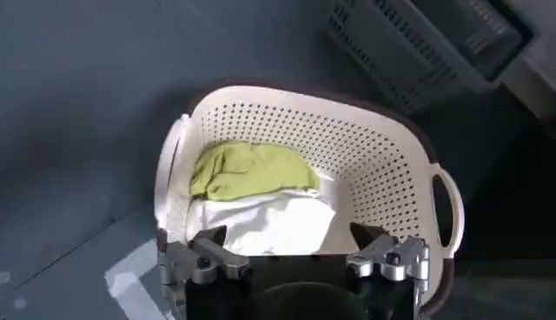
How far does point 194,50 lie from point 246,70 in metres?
0.124

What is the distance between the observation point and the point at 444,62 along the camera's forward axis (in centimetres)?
54.0

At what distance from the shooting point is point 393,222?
1.552 ft

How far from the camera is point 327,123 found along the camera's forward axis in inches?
18.23

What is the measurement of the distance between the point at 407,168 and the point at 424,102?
26.0cm

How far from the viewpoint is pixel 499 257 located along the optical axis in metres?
0.445

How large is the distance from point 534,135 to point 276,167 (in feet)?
2.642

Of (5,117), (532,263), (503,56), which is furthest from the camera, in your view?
(503,56)

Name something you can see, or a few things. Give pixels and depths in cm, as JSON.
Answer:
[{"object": "green cloth", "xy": [253, 168], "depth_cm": 46.1}]

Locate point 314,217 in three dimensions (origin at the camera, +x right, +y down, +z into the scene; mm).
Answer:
(56, 86, 457)

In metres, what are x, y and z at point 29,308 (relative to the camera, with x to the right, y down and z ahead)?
(-0.367, 0.212, 0.420)

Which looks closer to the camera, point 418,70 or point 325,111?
point 325,111

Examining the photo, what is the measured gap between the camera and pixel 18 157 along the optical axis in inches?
19.13

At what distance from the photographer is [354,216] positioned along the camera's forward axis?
0.558 meters

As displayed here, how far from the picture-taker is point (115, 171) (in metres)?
0.516

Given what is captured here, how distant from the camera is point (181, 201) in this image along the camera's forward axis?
0.395 meters

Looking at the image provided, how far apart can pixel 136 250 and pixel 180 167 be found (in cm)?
22.0

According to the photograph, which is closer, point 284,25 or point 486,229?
point 486,229
